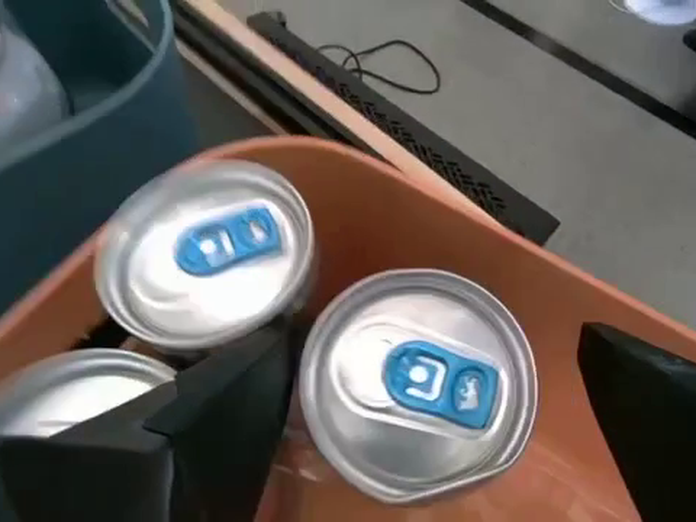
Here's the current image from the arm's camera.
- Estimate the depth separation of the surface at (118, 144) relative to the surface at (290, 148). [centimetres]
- 2.6 cm
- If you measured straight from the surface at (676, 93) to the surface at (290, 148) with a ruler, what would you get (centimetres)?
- 179.1 cm
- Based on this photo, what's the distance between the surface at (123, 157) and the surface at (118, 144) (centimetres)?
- 0.8 cm
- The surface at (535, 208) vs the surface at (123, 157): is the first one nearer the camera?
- no
